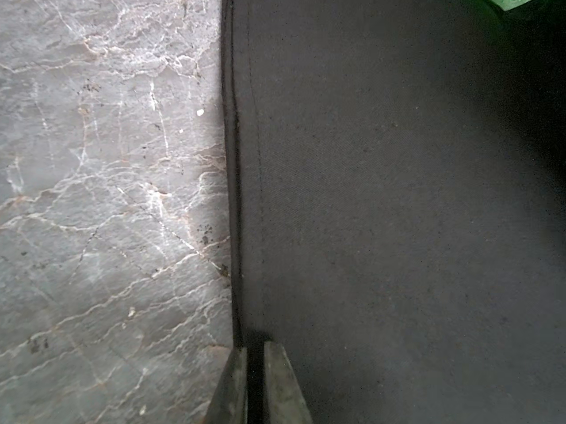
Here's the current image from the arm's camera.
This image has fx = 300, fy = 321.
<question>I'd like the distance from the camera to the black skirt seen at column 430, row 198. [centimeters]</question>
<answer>About 13.6 cm from the camera.</answer>
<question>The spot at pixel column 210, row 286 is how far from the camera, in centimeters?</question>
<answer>It's about 10.7 cm away.</answer>
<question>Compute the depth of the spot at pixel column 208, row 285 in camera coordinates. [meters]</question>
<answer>Estimated at 0.107 m.</answer>
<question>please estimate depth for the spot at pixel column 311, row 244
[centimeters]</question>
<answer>The camera is 11.6 cm from the spot at pixel column 311, row 244.</answer>
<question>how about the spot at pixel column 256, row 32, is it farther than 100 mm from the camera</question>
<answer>yes</answer>
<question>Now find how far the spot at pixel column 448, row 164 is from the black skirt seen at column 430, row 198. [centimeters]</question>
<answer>2.4 cm</answer>
